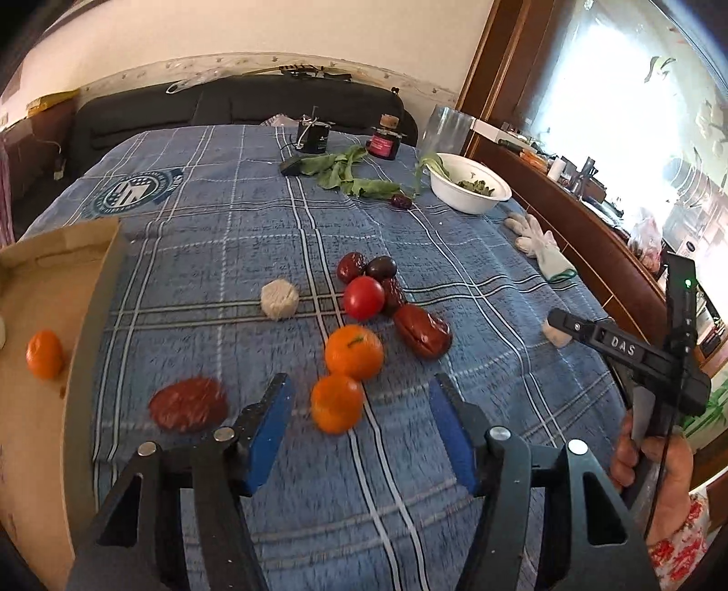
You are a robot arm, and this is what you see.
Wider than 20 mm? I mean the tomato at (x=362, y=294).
yes
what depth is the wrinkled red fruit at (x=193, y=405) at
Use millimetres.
114
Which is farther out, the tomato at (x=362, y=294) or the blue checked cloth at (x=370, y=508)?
tomato
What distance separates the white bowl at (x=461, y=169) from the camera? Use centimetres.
43.6
